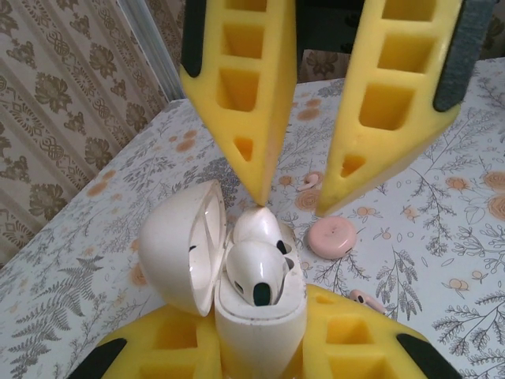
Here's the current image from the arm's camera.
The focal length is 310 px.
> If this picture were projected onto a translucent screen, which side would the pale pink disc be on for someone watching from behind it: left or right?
left
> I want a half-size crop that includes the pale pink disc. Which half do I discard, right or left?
left
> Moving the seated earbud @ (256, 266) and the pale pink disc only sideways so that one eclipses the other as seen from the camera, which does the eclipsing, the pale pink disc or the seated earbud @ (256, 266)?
the seated earbud
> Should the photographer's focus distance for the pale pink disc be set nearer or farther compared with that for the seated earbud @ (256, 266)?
farther
